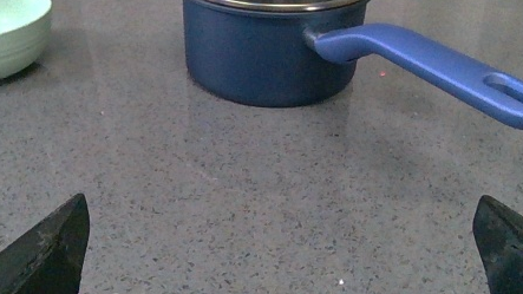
Is my end effector aligned on the dark navy saucepan inside 5 cm? (yes/no)
No

Are my fingertips within 7.3 cm of the long blue handle seen at column 521, row 105? (yes/no)
No

How far is the dark navy saucepan in front of your fingers, counting only the direction they point? Round it.
Around 26 cm

